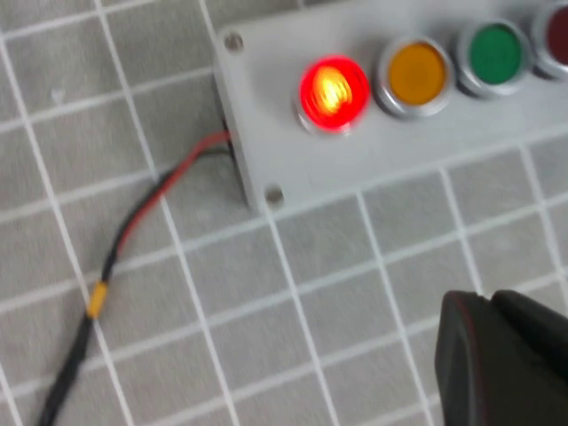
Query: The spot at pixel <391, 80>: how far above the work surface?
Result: It's 3.0 in up.
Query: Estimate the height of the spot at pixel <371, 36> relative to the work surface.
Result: It's 2.6 in up.
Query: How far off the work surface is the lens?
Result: It's 10.6 in up.
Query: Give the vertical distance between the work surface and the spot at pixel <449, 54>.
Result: Its height is 2.7 in.
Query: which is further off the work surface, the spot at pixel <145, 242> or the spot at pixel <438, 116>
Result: It's the spot at pixel <438, 116>.
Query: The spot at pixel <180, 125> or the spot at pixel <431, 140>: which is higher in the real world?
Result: It's the spot at pixel <431, 140>.
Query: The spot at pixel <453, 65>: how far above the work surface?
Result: It's 2.7 in up.
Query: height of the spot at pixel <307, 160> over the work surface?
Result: Its height is 2.6 in.
